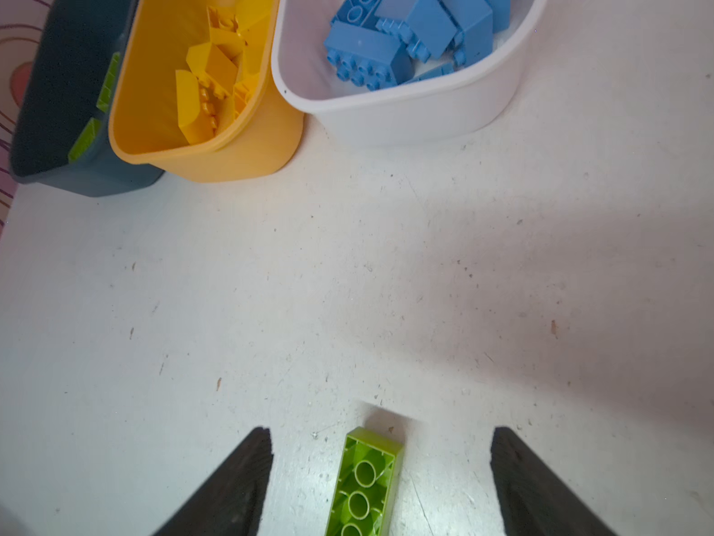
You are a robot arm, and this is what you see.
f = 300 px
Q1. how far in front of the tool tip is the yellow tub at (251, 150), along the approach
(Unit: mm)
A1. The yellow tub at (251, 150): 179 mm.

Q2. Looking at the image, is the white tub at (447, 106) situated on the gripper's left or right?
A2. Right, no doubt.

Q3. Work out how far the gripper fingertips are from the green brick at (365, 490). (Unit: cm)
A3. The fingertips are 10.2 cm from the green brick at (365, 490).

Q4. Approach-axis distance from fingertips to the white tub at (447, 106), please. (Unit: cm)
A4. Estimated 12.9 cm.

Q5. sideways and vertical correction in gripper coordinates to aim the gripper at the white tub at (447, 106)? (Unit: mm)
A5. Aligning the claw with the white tub at (447, 106) in the gripper's own frame takes 42 mm right and 88 mm up.

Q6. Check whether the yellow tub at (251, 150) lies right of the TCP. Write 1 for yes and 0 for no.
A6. 0

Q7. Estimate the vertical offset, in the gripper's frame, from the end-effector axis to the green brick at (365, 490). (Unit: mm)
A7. The up/down offset of the green brick at (365, 490) from the tool axis, in the gripper's frame, is 93 mm down.

